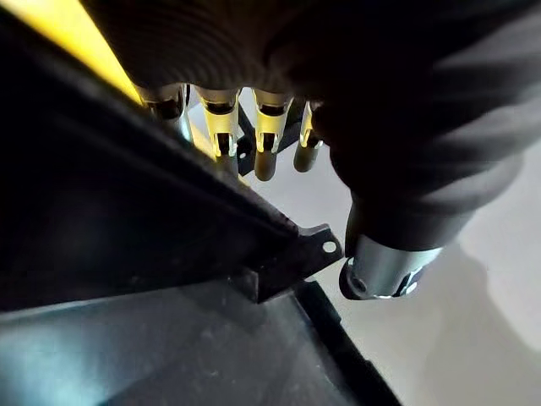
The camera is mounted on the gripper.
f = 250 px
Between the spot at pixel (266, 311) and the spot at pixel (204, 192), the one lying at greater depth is the spot at pixel (266, 311).
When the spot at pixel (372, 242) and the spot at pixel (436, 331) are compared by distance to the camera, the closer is the spot at pixel (372, 242).
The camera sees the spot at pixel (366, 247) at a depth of eight centimetres.
